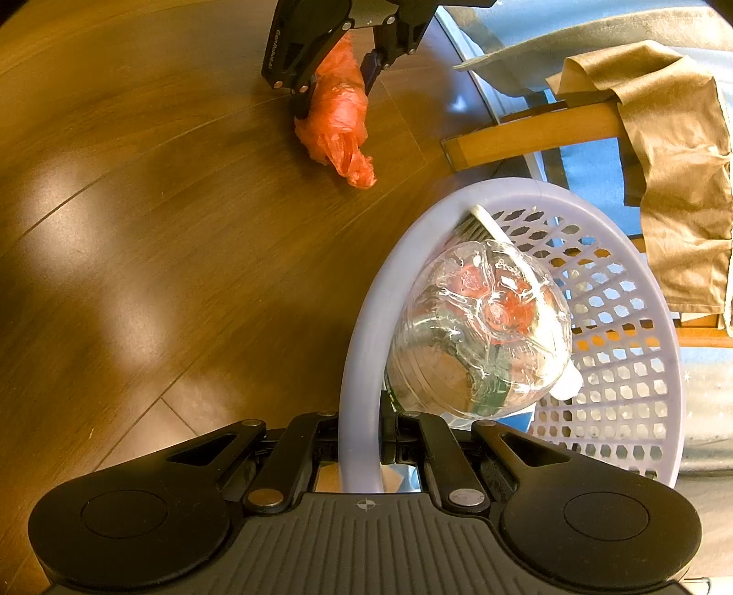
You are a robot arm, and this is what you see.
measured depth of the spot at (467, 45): 563 millimeters
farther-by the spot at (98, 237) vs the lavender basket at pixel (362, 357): 63 millimeters
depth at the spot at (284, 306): 264 millimeters
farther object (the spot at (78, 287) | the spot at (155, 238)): the spot at (155, 238)
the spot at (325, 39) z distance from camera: 165 millimeters
